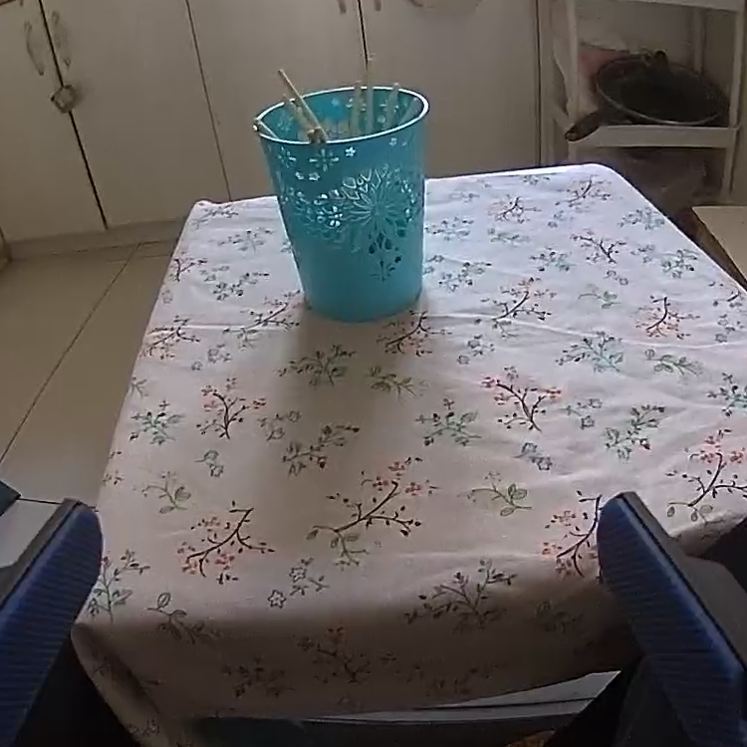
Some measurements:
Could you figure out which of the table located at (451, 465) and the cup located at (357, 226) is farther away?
the cup
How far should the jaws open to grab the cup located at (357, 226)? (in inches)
around 4.2 inches
